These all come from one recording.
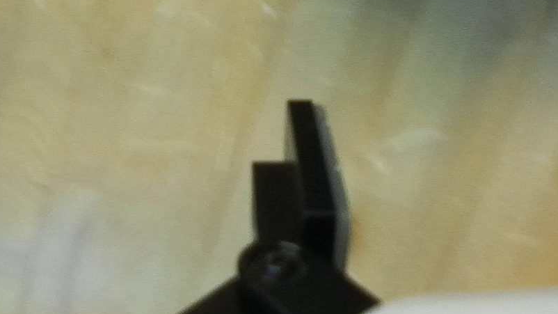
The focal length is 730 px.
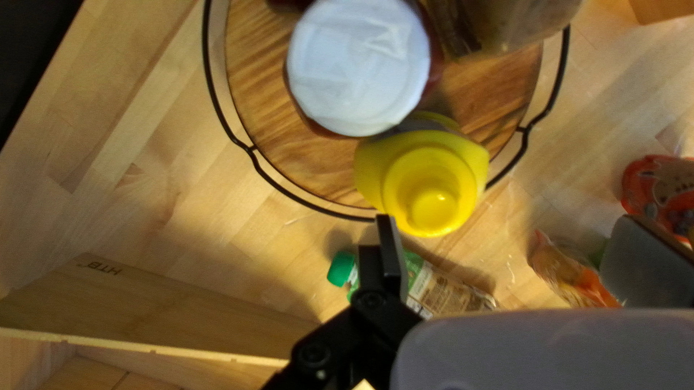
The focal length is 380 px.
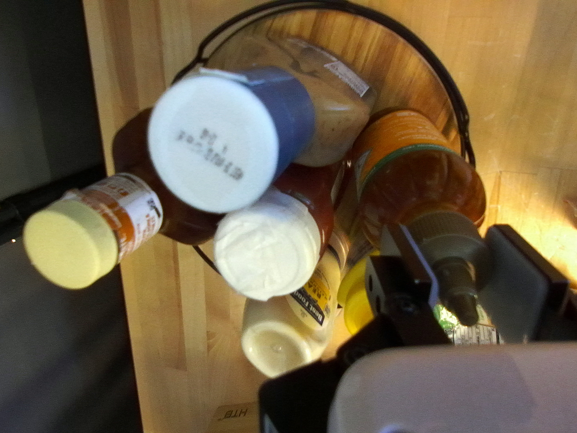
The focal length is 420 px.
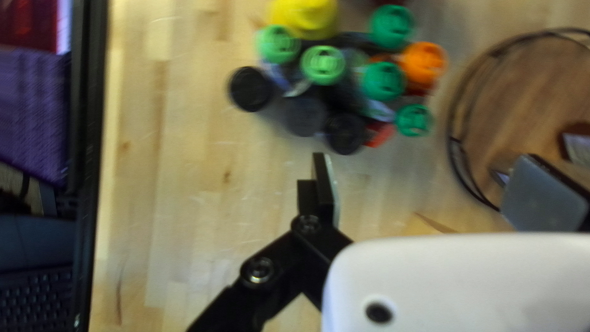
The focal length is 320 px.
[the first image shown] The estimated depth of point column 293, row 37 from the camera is 330 mm.
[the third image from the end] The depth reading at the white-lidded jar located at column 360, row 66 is 135 mm.
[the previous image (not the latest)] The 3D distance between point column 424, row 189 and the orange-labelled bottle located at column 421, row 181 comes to 5 mm.
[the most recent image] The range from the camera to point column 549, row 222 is 128 mm.
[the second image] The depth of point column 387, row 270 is 113 mm.
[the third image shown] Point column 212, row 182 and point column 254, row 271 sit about 89 mm from each other.
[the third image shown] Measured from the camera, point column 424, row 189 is 175 mm away.
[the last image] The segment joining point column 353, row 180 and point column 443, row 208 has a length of 139 mm.
